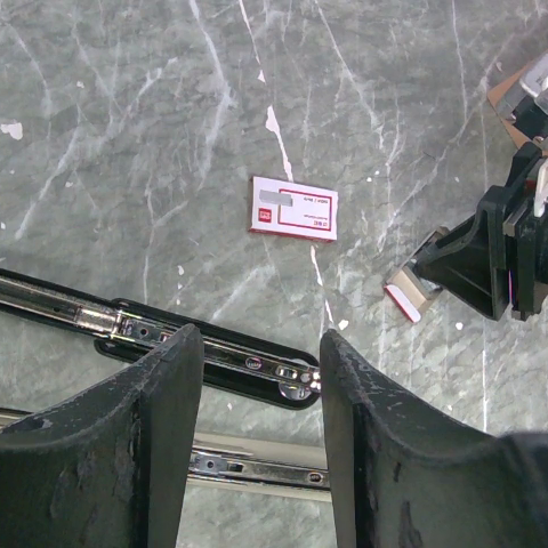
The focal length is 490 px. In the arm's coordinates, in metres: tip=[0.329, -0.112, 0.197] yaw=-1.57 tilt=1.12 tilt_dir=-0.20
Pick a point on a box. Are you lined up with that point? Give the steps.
Box: pixel (293, 208)
Spot straight below the gripper: (162, 355)
Offset right in the picture ≈ 0.087 m
Offset up in the picture ≈ 0.108 m
Picture right, in the arm's axes = (cos(yaw), sin(yaw)) = (cos(-1.57), sin(-1.57)) = (0.001, -1.000)
Picture up, in the arm's axes = (-sin(yaw), cos(yaw)) = (1.000, 0.001)
Move = offset right × picture right + offset up × picture up = 0.087 × (0.001, -1.000) + 0.108 × (1.000, 0.001) = (0.108, -0.087) m
New position = tip + move = (0.329, -0.112) + (0.108, -0.087) = (0.437, -0.199) m
Length of the move = √(0.108² + (-0.087)²) = 0.139 m
Lined up (within 0.02 m)? 0.139 ≥ 0.02, so no
